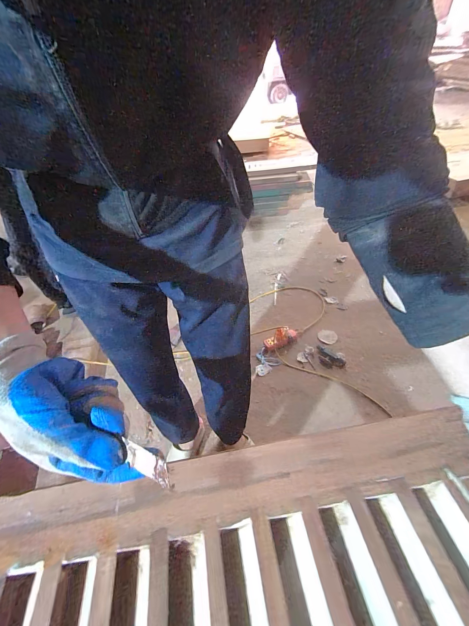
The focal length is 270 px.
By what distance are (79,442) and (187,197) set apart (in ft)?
1.050

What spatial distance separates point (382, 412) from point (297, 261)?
1.121 meters

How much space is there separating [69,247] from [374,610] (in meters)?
0.517

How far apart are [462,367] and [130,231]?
40.7 centimetres

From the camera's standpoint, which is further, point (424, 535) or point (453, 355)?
point (453, 355)

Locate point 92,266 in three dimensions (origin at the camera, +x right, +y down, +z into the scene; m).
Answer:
(-0.230, -0.076, 0.436)

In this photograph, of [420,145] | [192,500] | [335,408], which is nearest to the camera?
[420,145]

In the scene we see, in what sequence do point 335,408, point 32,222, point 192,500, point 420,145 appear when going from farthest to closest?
point 335,408 → point 32,222 → point 192,500 → point 420,145

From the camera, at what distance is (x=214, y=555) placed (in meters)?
0.202

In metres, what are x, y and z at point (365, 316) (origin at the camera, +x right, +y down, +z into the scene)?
(0.642, 0.016, 1.321)

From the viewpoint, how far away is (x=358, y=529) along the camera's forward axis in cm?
20.8

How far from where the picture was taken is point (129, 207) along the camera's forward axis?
13.74 inches

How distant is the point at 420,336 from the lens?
0.237 metres

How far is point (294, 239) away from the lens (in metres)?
1.997

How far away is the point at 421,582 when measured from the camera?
19.0 cm

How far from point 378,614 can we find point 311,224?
2.106 m

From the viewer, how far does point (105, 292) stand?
470 millimetres

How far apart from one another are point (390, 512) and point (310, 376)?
96.0 cm

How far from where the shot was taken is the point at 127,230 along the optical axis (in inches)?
14.82

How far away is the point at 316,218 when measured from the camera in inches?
80.46

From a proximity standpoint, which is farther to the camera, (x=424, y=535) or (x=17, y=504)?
(x=17, y=504)

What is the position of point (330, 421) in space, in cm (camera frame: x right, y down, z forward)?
(36.6, 41.3, 102.8)

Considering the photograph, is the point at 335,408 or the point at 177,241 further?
the point at 335,408
